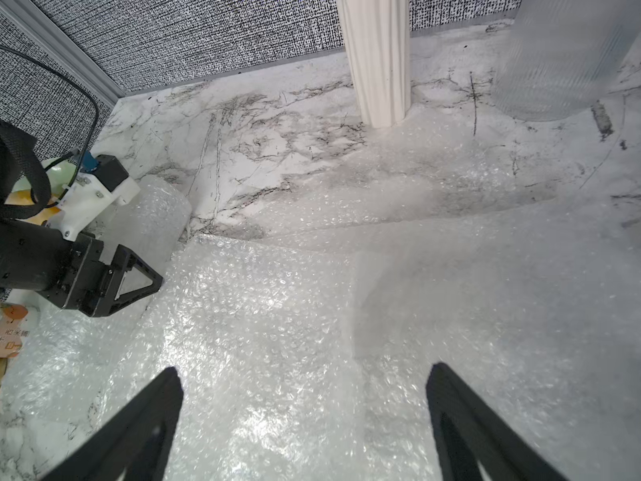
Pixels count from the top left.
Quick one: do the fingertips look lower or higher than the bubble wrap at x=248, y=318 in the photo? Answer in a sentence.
The fingertips are lower in the photo.
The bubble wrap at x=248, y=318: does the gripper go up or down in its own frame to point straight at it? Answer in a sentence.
You'd move down.
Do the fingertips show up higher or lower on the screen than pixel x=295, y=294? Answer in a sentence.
In the image, the fingertips appear lower than pixel x=295, y=294.
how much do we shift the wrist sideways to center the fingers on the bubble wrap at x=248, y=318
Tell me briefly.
Maybe 5.5 cm left.
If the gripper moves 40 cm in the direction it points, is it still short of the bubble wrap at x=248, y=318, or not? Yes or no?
no
